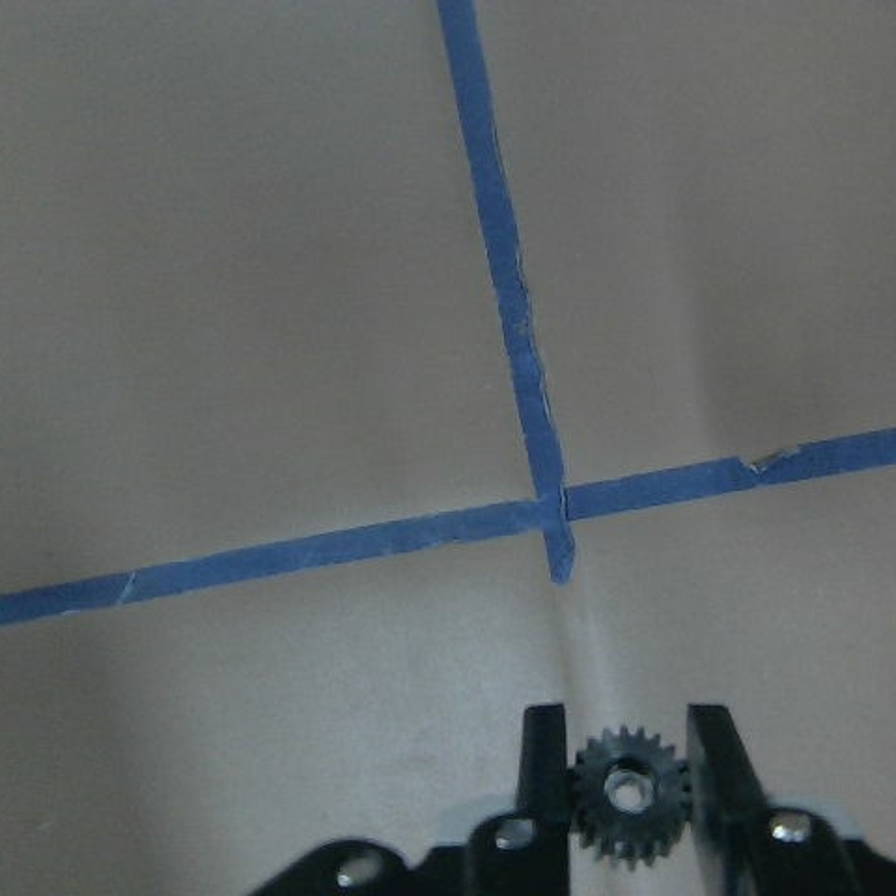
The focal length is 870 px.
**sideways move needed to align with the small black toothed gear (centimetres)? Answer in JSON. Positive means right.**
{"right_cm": -0.1}

